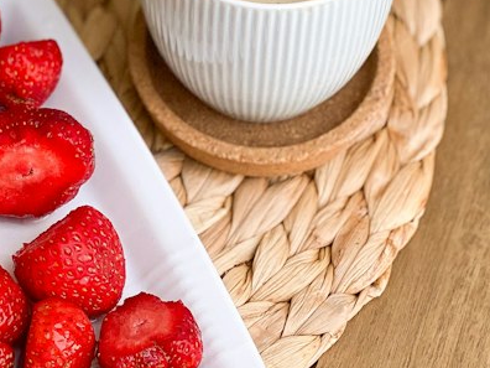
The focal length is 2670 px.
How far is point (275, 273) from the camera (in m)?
0.918
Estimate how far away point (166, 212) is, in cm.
91.5
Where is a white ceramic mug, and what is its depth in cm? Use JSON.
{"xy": [255, 31], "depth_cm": 88.8}
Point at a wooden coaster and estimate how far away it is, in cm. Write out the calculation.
Pixel: (270, 134)
Endpoints: (144, 104), (385, 120)
Apparent span = √((385 − 144)² + (120 − 104)²) = 242 px
Physical span ≈ 8.5 cm
Distance = focal length × physical span / apparent span = 2670 × 8.5 / 242 = 93.8 cm
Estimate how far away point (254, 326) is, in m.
0.903
